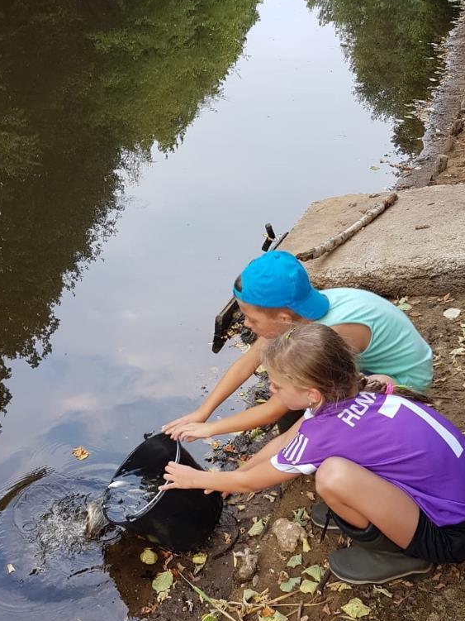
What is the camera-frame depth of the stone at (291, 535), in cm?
334.0
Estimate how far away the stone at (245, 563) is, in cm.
330.7
